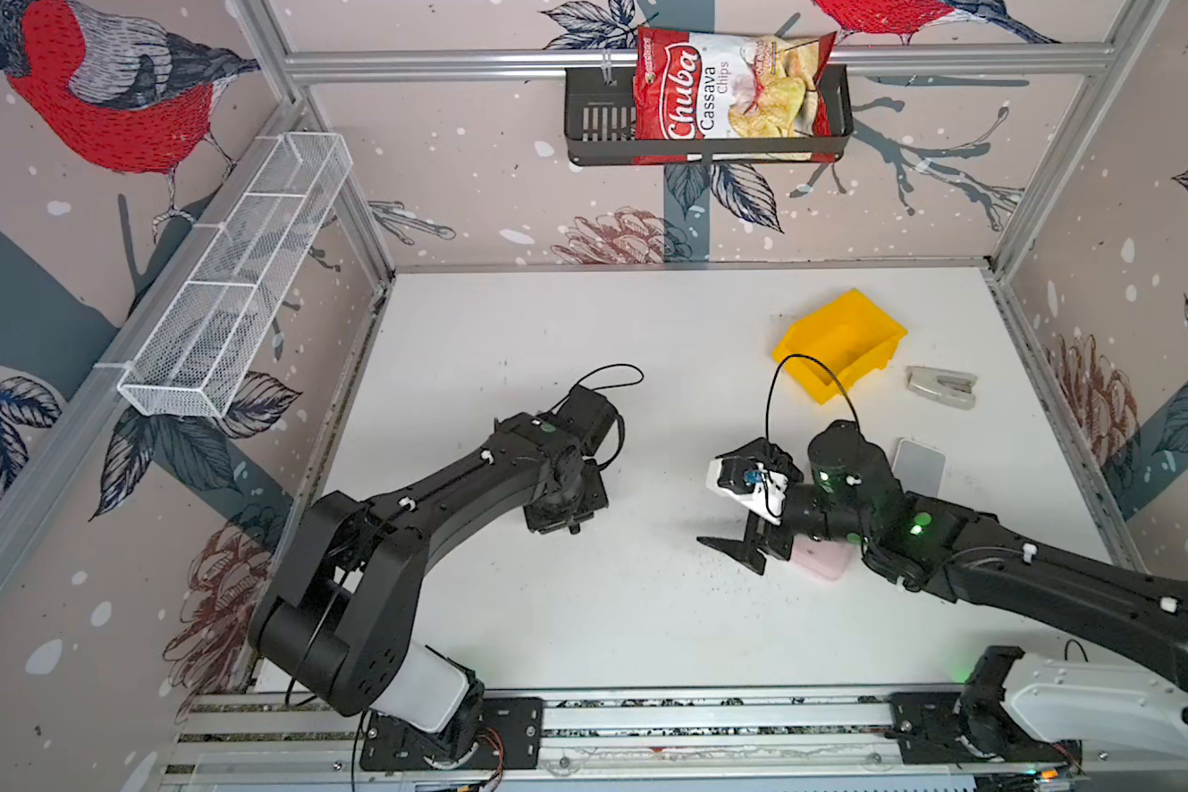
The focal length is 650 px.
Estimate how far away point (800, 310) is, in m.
1.144
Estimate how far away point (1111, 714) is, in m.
0.515
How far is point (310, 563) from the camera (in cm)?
45.5
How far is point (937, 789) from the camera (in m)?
0.716
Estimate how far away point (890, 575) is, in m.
0.604
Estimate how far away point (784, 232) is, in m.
1.231
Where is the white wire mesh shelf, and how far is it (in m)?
(196, 362), 0.709 m
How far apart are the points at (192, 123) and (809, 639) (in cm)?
100.6
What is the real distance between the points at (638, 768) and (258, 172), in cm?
87.1
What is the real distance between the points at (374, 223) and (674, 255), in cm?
56.1
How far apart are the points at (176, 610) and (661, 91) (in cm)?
87.5
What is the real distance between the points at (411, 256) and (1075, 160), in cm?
117.7
